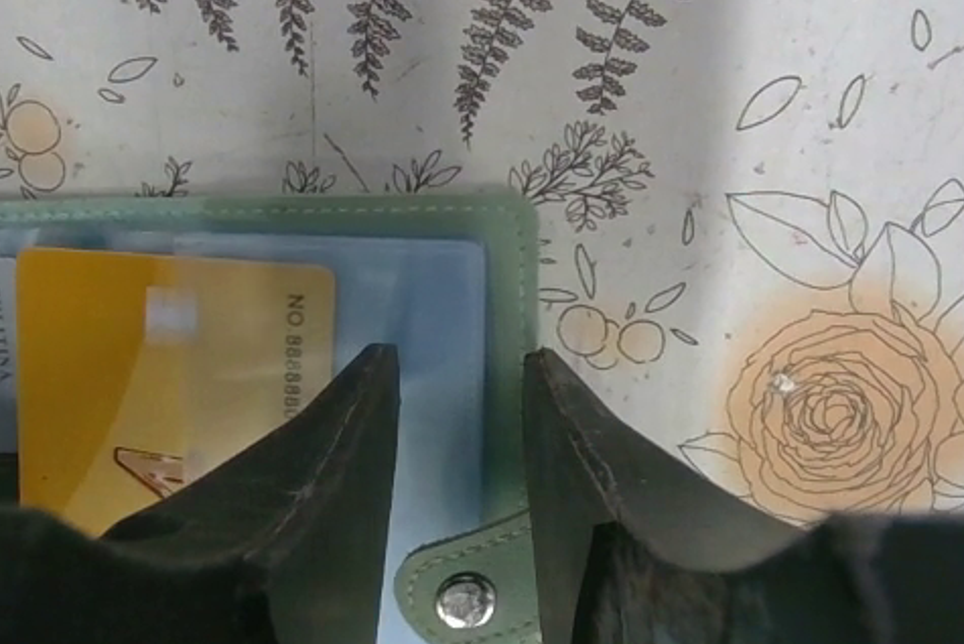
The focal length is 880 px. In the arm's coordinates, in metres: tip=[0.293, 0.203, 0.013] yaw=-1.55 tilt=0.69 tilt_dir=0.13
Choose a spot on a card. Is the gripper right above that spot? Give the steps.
Card: at (177, 348)
Where the gripper would land: (462, 358)
Offset right in the image: about -0.048 m
Offset up in the image: about 0.003 m
Image right, in the arm's axes = (cos(yaw), sin(yaw)) = (cos(-1.55), sin(-1.55)) = (0.021, -1.000)
Image up, in the arm's axes = (-sin(yaw), cos(yaw)) = (1.000, 0.021)
Move = offset right * image right + offset up * image up = -0.048 * (0.021, -1.000) + 0.003 * (1.000, 0.021) = (0.002, 0.048) m
New position = tip + move = (0.293, 0.203) + (0.002, 0.048) = (0.295, 0.251) m
Length of the move = sqrt(0.002^2 + 0.048^2) = 0.048 m
Lined up (within 0.02 m)? 0.048 >= 0.02, so no
